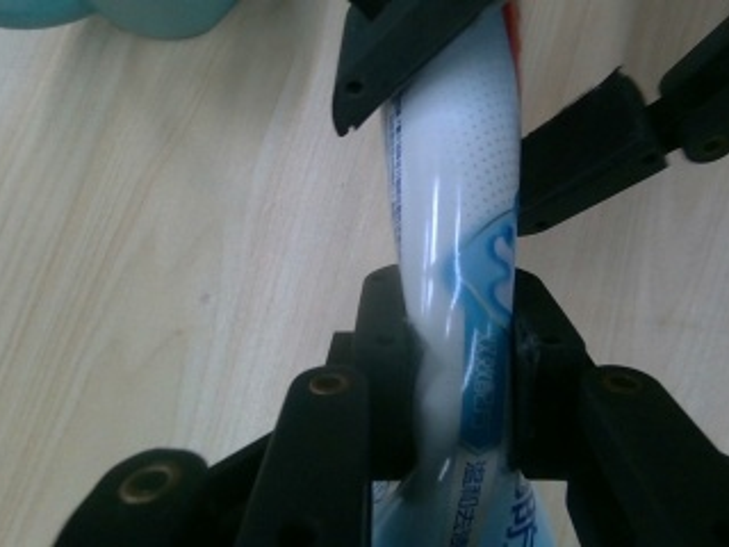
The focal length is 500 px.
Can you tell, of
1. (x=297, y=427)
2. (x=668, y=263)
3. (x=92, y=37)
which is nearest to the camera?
(x=297, y=427)

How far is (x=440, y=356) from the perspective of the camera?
78 millimetres

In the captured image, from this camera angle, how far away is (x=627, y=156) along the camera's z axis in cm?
9.6

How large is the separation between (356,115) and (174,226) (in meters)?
0.13

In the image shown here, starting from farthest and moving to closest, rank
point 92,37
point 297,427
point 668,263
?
point 92,37
point 668,263
point 297,427

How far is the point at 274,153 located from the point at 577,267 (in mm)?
120

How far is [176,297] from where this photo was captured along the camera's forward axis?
0.606ft

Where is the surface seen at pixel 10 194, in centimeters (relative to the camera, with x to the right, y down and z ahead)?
(-13.0, -2.9, 19.1)

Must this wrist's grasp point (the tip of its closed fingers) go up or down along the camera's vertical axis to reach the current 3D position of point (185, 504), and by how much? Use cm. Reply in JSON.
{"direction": "down", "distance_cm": 1.7}

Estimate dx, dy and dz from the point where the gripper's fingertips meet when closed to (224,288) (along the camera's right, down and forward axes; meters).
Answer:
(-0.069, -0.002, 0.072)

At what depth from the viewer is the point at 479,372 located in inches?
3.03

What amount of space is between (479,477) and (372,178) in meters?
0.13

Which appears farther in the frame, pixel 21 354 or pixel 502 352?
pixel 21 354

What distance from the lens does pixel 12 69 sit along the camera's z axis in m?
0.20

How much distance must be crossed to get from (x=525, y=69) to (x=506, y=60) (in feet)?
0.42

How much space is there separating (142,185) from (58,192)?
0.03 metres

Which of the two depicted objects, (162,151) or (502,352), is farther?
(162,151)

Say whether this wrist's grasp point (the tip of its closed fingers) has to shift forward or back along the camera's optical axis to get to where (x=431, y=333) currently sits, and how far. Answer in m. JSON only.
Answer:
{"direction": "back", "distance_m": 0.033}

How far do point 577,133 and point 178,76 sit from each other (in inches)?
6.00

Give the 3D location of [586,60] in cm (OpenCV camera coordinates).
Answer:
(8.7, -8.3, 18.6)

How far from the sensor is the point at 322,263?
183mm

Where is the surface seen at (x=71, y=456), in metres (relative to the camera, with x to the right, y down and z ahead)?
(-0.103, 0.065, 0.182)

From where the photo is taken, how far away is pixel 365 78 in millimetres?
69

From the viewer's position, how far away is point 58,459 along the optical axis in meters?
0.18

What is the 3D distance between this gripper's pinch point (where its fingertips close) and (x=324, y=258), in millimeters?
79

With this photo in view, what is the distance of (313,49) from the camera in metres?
0.19

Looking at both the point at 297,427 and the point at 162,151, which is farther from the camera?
the point at 162,151
